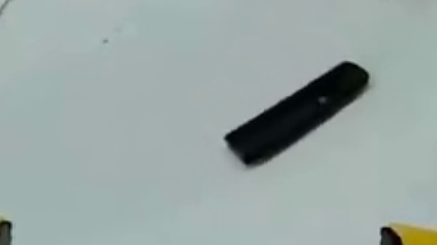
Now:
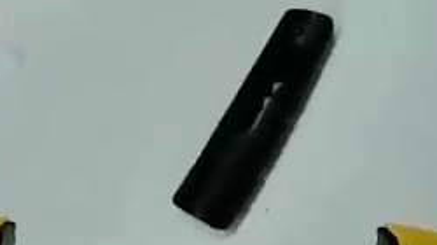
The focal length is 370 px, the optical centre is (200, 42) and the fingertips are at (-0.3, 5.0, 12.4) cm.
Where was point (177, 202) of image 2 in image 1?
[227, 138]
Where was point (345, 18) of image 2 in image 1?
[380, 81]
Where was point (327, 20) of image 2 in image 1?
[366, 76]
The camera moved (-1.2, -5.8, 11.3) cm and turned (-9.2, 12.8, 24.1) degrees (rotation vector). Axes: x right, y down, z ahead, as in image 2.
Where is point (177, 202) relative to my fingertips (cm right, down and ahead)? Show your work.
Match in image 1: (227, 138)
Lens distortion: noticeable, but triangulation still works here
Without the rotation = (227, 138) rotated by (9.2, -12.8, -24.1) degrees = (170, 76)
Disparity in y = 76 − 202 = -126 px
Pixels from centre = 76 − 42 = 34 px
Depth = (focal length × move down − pixels from centre × move ahead) / disparity = (370 × (-5.8) − 34 × 11.3) / (-126) = (-2146 − 384.2) / (-126) = -2530.2 / (-126) = 20.1 cm
Right of the camera ≈ -1.3 cm
Down from the camera ≈ 9.3 cm
Offset = (right, down, depth) − fingertips = (-1.3, 9.3, 20.1) − (-0.3, 5.0, 12.4) = (-1.0, 4.3, 7.7) cm
Between the fingers? no
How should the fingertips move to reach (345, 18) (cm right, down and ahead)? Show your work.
Match in image 1: (380, 81)
Lens distortion: too large to triangulate
Depth by eye ≈ 24.3 cm
Right of the camera ≈ 10.1 cm
Down from the camera ≈ -1.6 cm
Offset = (right, down, depth) − fingertips = (10.1, -1.6, 24.3) − (-0.3, 5.0, 12.4) = (10.4, -6.6, 11.9) cm
Between the fingers? no
